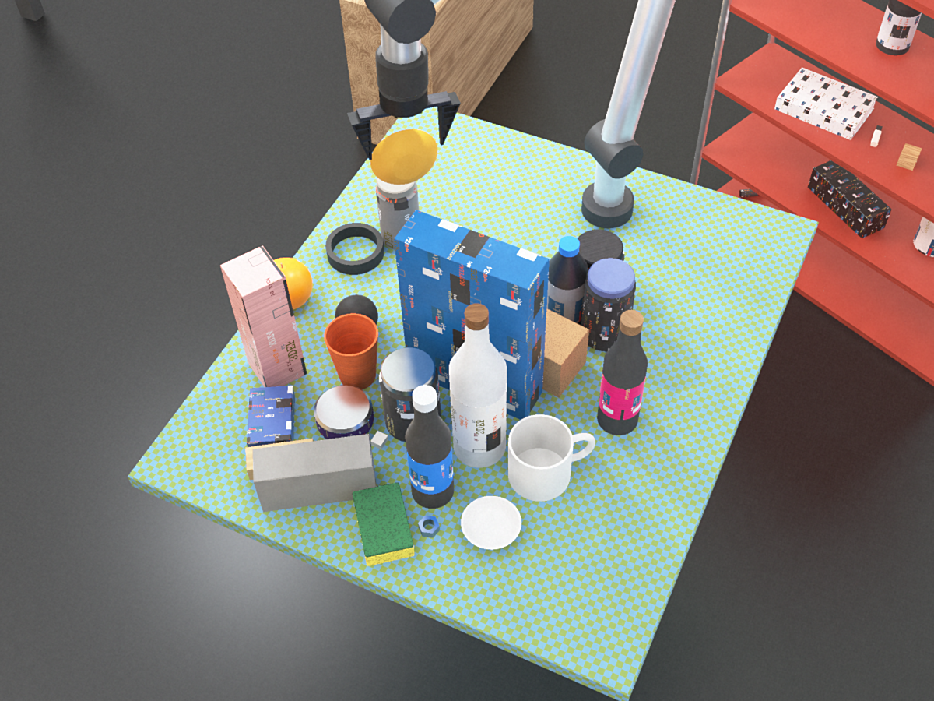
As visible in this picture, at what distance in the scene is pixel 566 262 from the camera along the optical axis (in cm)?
167.9

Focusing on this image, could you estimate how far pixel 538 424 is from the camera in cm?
160.6

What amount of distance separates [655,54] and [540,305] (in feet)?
1.444

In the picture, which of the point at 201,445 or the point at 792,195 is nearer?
the point at 201,445

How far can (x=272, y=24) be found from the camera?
11.870ft

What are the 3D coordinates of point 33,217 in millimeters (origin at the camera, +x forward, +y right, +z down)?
(3123, -1174, -360)

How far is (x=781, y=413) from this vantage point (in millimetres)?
2681

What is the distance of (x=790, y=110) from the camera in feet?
8.616

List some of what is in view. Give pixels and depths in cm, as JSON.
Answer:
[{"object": "cup", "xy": [352, 341], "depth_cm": 172.5}, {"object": "block", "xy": [379, 440], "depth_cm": 166.0}]

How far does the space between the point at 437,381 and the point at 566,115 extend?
1901 mm

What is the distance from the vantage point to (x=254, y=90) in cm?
342.5

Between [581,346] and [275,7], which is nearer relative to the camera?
[581,346]

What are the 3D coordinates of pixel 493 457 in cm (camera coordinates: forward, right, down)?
(163.0, 3.8, 15.1)

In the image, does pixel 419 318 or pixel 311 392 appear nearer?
pixel 419 318

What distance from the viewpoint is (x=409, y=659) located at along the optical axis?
2336 millimetres

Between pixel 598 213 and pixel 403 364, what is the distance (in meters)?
0.494

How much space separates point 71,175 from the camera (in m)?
3.220

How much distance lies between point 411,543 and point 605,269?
0.486m
